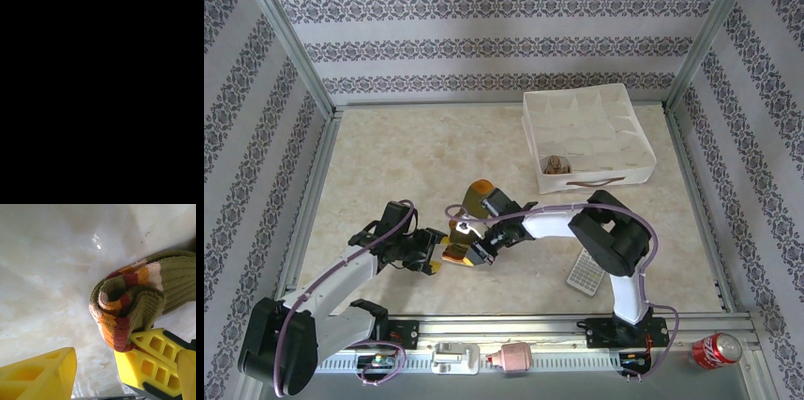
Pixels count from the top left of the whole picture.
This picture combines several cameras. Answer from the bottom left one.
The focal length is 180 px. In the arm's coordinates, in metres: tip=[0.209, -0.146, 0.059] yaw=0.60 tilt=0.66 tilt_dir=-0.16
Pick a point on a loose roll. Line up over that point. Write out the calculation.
Loose roll: at (120, 304)
Where the gripper would land: (107, 321)
Error right in the image ≈ 0.010 m
Error up in the image ≈ 0.006 m
Image right, in the arm's axes = (cos(yaw), sin(yaw)) = (cos(0.60), sin(0.60)) = (0.825, 0.565)
Image up, in the arm's axes = (-sin(yaw), cos(yaw)) = (-0.565, 0.825)
Move = error right × image right + error up × image up = 0.010 × (0.825, 0.565) + 0.006 × (-0.565, 0.825) = (0.005, 0.011) m
New position = tip + move = (0.209, -0.146) + (0.005, 0.011) = (0.214, -0.135) m
Distance to move = √(0.005² + 0.011²) = 0.012 m
Lined up already (within 0.02 m)? 0.012 < 0.02, so yes
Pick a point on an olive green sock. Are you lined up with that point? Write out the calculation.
Olive green sock: at (188, 272)
Where the gripper would land: (107, 321)
Error right in the image ≈ 0.072 m
Error up in the image ≈ -0.002 m
Image right, in the arm's axes = (cos(yaw), sin(yaw)) = (cos(0.60), sin(0.60)) = (0.825, 0.565)
Image up, in the arm's axes = (-sin(yaw), cos(yaw)) = (-0.565, 0.825)
Move = error right × image right + error up × image up = 0.072 × (0.825, 0.565) + (-0.002) × (-0.565, 0.825) = (0.061, 0.039) m
New position = tip + move = (0.209, -0.146) + (0.061, 0.039) = (0.270, -0.107) m
Distance to move = √(0.061² + 0.039²) = 0.072 m
Lined up (within 0.02 m)? 0.072 ≥ 0.02, so no
